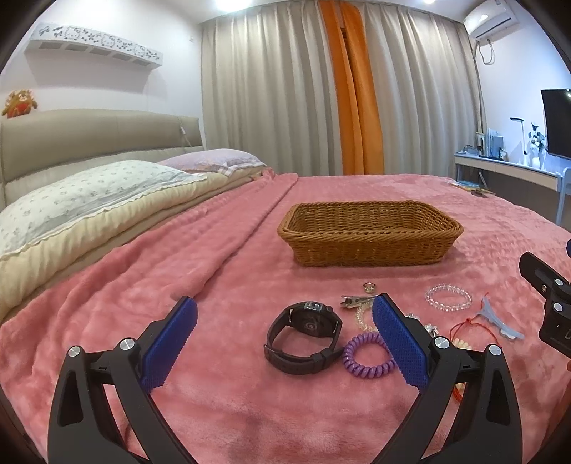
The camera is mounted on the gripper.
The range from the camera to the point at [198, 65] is 175 cm.
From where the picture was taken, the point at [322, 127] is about 187 cm away.
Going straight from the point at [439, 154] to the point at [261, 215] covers 220 cm.
